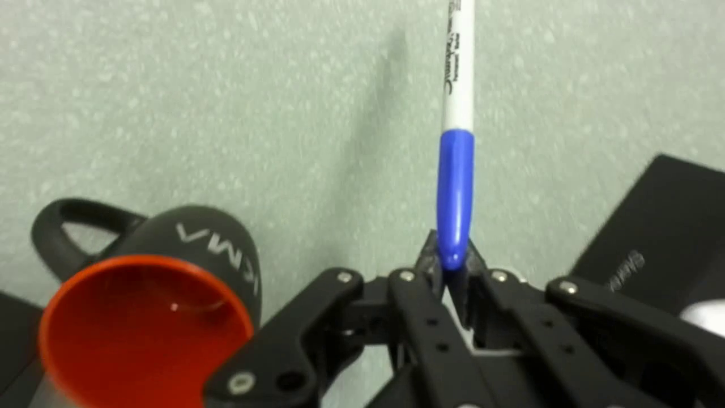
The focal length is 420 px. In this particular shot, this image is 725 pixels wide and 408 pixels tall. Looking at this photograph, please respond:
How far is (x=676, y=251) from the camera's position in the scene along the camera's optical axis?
23.7 centimetres

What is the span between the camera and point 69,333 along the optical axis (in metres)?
0.176

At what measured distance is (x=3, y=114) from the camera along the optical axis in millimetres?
224

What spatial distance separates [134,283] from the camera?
225mm

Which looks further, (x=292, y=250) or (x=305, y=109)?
(x=292, y=250)

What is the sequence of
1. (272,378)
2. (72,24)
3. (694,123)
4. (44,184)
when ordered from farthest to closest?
(694,123) > (44,184) > (72,24) > (272,378)

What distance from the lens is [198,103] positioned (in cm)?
23.4

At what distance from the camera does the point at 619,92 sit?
259 mm

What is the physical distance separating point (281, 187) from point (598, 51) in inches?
8.21

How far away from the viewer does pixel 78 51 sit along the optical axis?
0.715 ft

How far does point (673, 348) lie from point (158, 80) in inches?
9.75

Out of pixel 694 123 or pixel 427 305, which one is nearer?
pixel 427 305

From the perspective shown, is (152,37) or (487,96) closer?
(152,37)

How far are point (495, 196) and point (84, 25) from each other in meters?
0.254

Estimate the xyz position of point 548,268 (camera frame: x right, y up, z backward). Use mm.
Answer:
(131, -44, -295)

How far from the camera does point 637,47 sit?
0.825 ft

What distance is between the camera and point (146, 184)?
0.805 feet

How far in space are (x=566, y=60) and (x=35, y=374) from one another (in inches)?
14.53

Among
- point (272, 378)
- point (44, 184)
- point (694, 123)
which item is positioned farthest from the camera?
point (694, 123)

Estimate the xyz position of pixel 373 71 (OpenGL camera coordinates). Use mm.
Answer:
(5, 77, -239)

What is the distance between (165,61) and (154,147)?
4.9 centimetres

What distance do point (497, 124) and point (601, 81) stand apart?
0.068m

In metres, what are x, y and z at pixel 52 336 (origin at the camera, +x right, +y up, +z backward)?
(-0.124, -0.052, -0.166)
